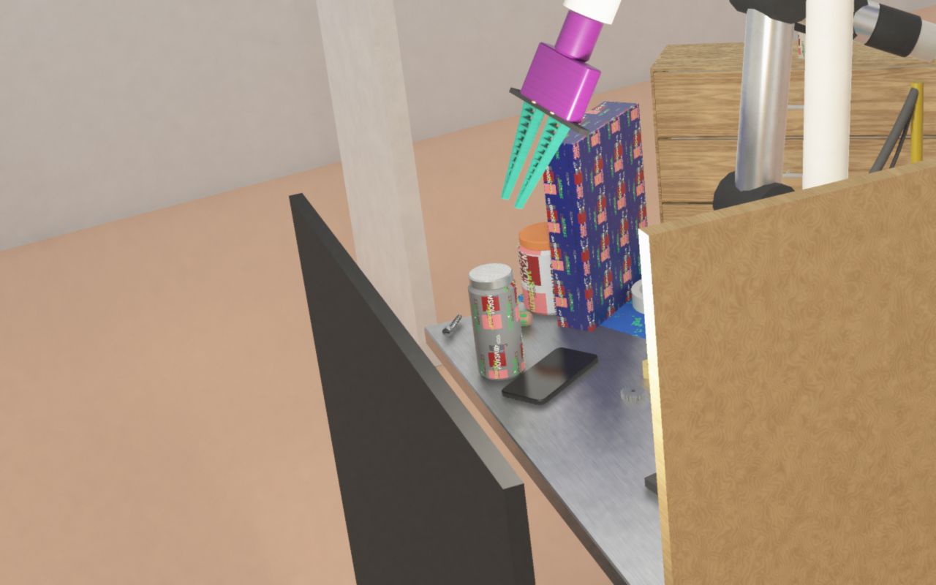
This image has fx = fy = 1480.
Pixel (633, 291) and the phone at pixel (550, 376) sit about 0.8 feet from each other.
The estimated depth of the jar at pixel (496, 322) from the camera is 6.6 feet.
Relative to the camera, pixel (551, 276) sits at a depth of 7.2 feet.
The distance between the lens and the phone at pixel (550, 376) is 6.6 feet.
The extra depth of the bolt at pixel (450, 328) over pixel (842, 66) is 1.2 feet.
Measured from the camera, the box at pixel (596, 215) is 6.9 feet away.
